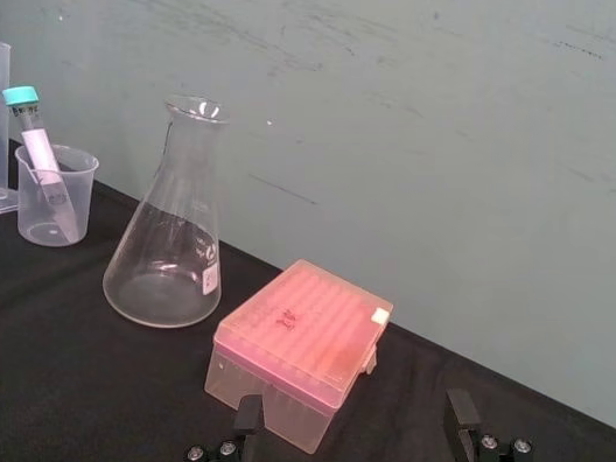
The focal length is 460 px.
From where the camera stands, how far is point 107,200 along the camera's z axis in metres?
0.470

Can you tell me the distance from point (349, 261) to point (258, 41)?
0.347 meters

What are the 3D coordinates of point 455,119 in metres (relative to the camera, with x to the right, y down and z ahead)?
(0.192, -0.145, 0.593)

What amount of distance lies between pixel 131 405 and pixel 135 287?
8.4 cm

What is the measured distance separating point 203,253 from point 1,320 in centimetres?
13.2

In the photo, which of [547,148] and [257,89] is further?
[257,89]

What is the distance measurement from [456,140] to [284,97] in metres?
0.251

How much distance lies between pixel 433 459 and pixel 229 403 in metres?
0.142

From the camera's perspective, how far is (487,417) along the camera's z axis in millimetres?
351

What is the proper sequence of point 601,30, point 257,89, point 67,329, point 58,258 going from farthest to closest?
point 257,89
point 601,30
point 58,258
point 67,329

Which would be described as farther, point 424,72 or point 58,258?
point 424,72

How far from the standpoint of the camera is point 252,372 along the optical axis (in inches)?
10.42

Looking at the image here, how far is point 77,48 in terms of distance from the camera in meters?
0.779

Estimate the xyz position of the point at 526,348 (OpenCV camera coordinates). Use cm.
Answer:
(32.0, 17.2, 65.1)

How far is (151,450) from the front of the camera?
247 millimetres

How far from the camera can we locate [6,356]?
27.4 cm

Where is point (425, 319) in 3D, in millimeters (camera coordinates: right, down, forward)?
(180, 136, 696)

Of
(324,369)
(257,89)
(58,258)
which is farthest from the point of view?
(257,89)

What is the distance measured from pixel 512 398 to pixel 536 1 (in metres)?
0.443

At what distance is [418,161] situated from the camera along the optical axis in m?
0.627

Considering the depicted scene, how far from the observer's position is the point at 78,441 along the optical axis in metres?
0.240

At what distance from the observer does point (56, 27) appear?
30.82 inches

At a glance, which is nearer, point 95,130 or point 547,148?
point 547,148
